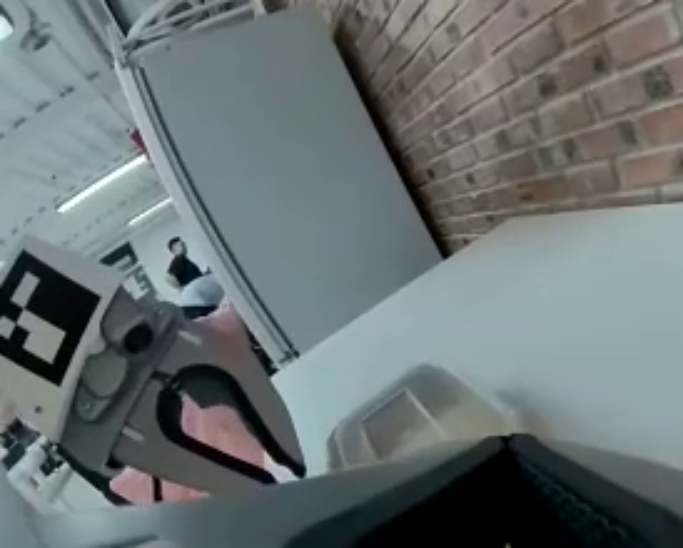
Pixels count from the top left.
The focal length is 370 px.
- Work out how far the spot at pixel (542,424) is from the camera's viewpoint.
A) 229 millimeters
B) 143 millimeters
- A) 229 millimeters
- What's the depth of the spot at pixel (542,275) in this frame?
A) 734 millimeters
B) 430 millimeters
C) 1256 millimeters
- B) 430 millimeters
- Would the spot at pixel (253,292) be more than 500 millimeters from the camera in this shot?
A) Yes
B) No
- A) Yes
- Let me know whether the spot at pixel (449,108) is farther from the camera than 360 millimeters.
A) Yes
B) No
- A) Yes
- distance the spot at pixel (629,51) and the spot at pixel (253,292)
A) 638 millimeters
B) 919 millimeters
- B) 919 millimeters
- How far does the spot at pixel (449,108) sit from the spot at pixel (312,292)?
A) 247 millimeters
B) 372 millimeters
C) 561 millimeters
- C) 561 millimeters
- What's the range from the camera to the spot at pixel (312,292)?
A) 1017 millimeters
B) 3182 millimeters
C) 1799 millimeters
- A) 1017 millimeters
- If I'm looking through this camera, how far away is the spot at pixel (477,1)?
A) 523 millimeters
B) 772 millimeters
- A) 523 millimeters
